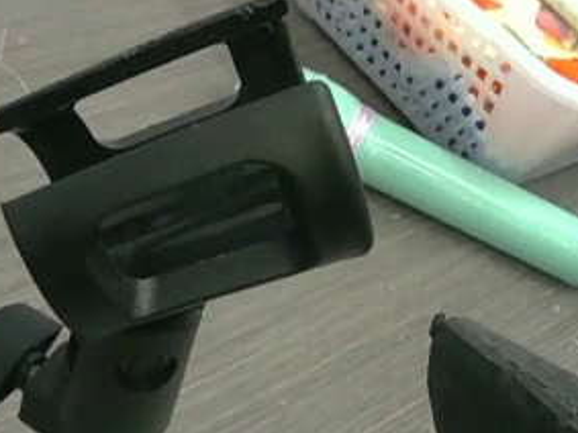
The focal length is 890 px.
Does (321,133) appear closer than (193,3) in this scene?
Yes

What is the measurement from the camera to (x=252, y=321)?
391 millimetres

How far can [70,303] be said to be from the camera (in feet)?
0.39

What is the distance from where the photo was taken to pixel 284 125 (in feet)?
0.37

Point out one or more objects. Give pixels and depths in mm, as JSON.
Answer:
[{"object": "basket", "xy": [401, 41], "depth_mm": 481}, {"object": "empty stand clip", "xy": [188, 195], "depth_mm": 115}, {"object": "mint-green microphone", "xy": [480, 195], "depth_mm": 449}]

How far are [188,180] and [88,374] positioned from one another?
0.06 metres

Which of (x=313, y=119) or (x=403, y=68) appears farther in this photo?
(x=403, y=68)

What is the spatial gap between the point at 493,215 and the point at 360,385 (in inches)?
4.67

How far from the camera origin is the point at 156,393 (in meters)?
0.16

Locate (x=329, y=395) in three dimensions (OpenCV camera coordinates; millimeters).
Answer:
(16, 76, 378)

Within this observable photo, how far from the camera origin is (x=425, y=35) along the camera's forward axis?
0.46m

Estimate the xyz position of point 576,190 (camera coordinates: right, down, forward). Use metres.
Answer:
(0.162, -0.014, 0.526)

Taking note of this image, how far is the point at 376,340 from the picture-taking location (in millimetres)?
406

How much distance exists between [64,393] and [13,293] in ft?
0.66

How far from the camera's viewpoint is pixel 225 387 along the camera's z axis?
1.193 feet

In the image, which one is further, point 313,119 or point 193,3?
point 193,3

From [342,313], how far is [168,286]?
0.965 feet

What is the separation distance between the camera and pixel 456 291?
44.3 centimetres
